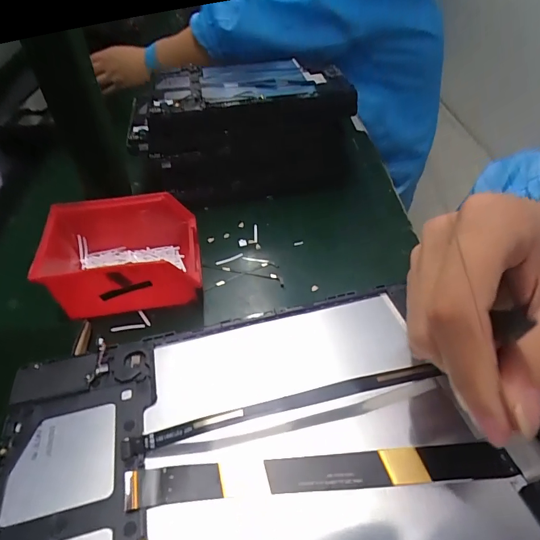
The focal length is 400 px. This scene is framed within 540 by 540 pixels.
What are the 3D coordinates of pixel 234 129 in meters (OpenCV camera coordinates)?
(-0.043, -0.170, 0.485)

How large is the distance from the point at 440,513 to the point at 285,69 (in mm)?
565

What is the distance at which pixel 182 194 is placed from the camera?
20.12 inches

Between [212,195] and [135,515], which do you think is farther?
[212,195]

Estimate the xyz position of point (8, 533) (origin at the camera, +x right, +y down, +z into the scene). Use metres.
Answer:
(-0.095, 0.096, 0.146)

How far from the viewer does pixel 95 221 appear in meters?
0.431

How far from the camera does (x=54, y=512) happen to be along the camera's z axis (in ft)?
0.494

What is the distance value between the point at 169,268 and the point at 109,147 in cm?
20.3

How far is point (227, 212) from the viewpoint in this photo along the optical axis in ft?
1.703

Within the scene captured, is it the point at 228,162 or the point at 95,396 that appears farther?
the point at 228,162

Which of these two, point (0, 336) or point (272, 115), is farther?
point (272, 115)

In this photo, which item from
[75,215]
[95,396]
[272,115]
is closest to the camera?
[95,396]

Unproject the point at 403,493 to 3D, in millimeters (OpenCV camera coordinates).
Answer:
(50, 84, 151)

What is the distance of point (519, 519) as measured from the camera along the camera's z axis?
0.473 ft

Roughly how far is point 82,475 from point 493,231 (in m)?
0.178

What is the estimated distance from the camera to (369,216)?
526 millimetres

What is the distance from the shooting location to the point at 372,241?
488mm

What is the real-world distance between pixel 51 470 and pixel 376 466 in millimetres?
131

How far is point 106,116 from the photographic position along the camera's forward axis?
453 mm

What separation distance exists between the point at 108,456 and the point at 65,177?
419 mm

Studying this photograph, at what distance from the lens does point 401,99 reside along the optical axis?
765 mm

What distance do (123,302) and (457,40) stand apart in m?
0.868

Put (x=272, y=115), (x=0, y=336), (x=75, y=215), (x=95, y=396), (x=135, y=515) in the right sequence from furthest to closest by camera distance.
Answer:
(x=272, y=115) → (x=75, y=215) → (x=0, y=336) → (x=95, y=396) → (x=135, y=515)
